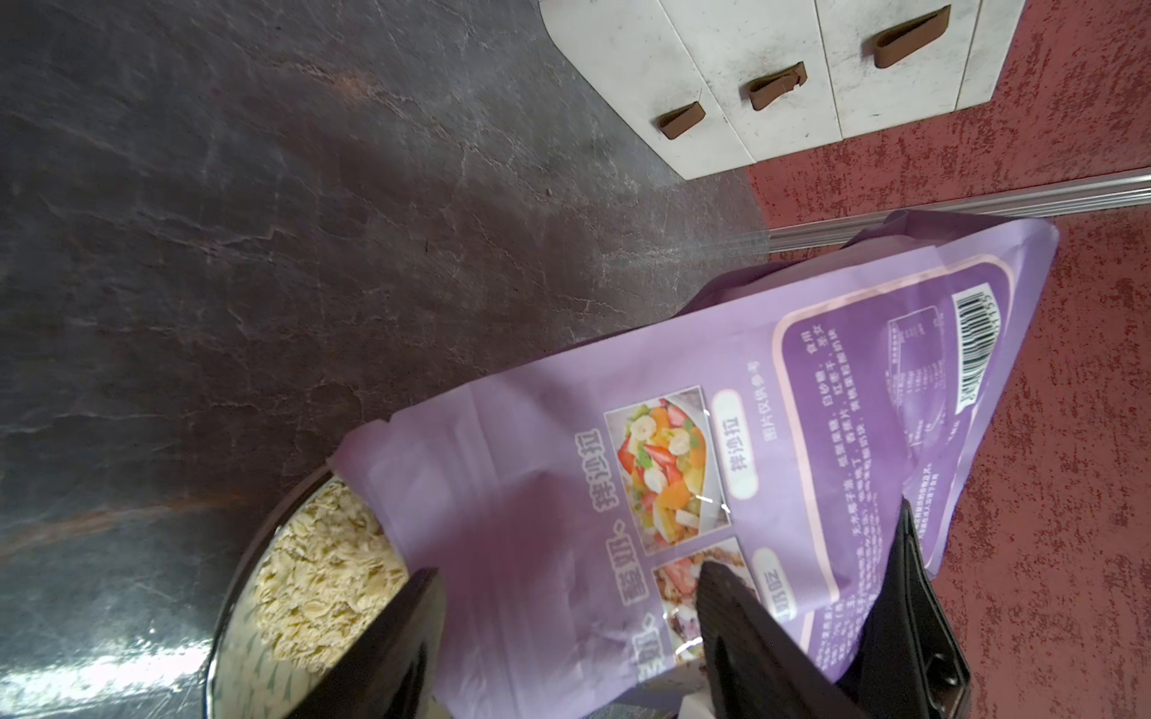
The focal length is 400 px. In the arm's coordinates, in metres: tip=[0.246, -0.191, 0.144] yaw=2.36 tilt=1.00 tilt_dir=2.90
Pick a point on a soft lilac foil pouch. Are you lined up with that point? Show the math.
Soft lilac foil pouch: pixel (805, 400)
Going straight down, the gripper lands at: (534, 569)
Gap right in the image ≈ 0.068 m
Gap up in the image ≈ 0.037 m
Image right, in the arm's axes = (cos(yaw), sin(yaw)) = (cos(2.36), sin(2.36)) = (-0.710, 0.704)
Image up, in the arm's axes = (-sin(yaw), cos(yaw)) = (-0.704, -0.710)
Move = gap right × image right + gap up × image up = 0.068 × (-0.710, 0.704) + 0.037 × (-0.704, -0.710) = (-0.074, 0.022) m
Goal = tip + move = (0.246, -0.191) + (-0.074, 0.022) = (0.172, -0.169) m
Distance to move = √((-0.074)² + 0.022²) = 0.077 m
Lined up (within 0.02 m)? 0.077 ≥ 0.02, so no
